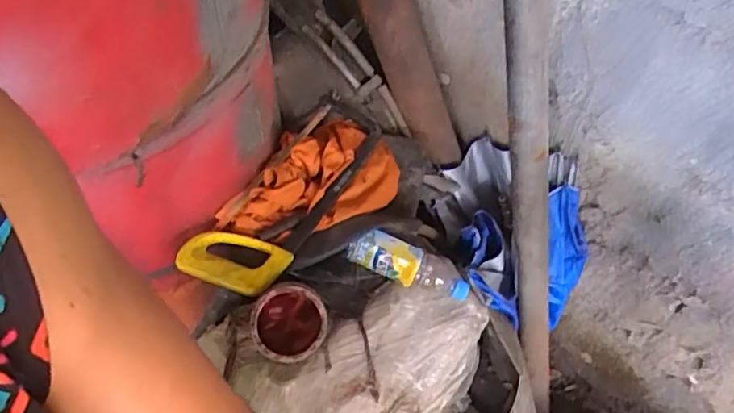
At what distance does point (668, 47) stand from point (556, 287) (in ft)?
1.660

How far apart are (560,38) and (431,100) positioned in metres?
0.239

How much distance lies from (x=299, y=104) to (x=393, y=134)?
177 millimetres

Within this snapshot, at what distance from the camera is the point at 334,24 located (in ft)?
3.494

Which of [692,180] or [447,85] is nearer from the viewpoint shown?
[692,180]

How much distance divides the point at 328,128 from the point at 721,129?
1.928 feet

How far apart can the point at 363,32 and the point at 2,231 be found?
0.921 metres

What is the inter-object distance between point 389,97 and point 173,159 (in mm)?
449

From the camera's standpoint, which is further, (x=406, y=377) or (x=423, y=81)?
(x=423, y=81)

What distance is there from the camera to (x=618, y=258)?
1.097 meters

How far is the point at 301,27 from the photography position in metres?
1.063

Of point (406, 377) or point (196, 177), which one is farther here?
point (406, 377)

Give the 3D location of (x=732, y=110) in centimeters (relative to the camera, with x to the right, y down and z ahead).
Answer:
(48.6, -12.7, 78.4)

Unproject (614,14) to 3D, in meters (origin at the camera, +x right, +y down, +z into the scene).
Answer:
(0.353, -0.274, 0.841)

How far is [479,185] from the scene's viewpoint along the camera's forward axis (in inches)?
45.40

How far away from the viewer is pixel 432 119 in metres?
1.085

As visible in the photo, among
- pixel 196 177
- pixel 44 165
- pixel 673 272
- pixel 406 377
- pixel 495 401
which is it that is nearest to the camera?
pixel 44 165

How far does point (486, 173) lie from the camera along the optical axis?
115.7 cm

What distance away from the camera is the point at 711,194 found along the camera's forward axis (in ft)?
2.868

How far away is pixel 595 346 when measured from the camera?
1288mm

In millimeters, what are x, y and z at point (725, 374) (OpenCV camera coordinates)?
(639, 300, 1051)

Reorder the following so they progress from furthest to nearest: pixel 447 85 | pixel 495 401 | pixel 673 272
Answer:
1. pixel 495 401
2. pixel 447 85
3. pixel 673 272

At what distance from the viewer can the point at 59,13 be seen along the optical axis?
493mm
